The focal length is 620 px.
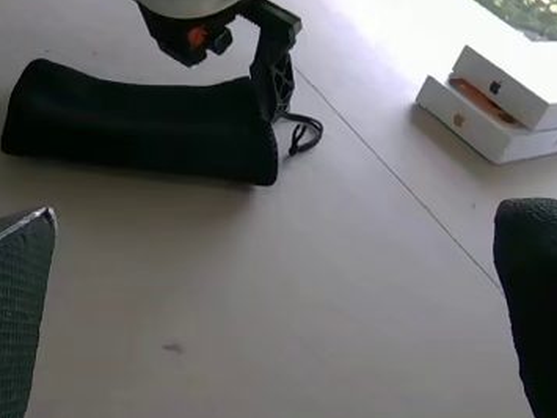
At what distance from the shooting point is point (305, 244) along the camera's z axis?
0.358m

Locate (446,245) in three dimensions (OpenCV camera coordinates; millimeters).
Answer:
(104, 23, 399)

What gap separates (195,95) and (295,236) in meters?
0.109

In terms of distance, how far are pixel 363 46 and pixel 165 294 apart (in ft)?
1.283

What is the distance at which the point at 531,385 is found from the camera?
0.093 m

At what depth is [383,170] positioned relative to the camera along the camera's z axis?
1.465ft

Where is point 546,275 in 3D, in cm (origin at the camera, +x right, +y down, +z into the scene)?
(3.5, 0.9, 8.5)

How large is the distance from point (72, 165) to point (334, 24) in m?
0.371

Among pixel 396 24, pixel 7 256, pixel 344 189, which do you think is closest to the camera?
pixel 7 256

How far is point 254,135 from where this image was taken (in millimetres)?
364

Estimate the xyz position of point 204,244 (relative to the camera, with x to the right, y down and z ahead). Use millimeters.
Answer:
(-40, 19, 332)

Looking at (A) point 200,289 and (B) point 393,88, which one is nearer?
(A) point 200,289

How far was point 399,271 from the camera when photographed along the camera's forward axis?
1.196 feet

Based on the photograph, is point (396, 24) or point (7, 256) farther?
point (396, 24)

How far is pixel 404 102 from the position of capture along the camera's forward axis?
535mm

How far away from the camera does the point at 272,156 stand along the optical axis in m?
0.366

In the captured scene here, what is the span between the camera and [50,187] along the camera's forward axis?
1.064 ft

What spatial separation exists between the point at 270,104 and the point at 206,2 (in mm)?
85

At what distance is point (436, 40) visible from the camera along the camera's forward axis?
67.5 centimetres

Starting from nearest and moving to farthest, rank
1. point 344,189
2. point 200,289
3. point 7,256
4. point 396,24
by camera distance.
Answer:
point 7,256 → point 200,289 → point 344,189 → point 396,24

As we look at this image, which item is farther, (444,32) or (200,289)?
(444,32)

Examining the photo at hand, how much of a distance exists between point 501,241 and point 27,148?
28.0cm

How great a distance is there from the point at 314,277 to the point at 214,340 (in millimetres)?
77
